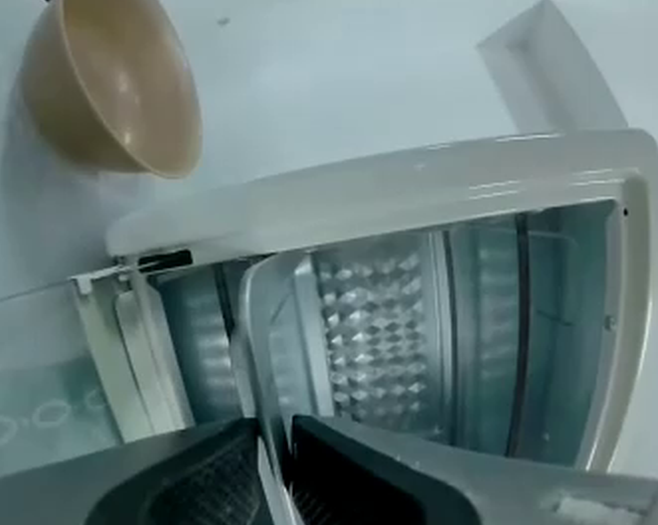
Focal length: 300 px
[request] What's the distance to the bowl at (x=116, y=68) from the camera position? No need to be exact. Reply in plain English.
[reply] Its depth is about 5 inches.
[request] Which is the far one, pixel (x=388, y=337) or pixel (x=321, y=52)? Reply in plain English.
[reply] pixel (x=321, y=52)
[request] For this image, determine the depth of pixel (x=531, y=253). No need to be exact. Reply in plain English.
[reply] 7 inches, roughly.
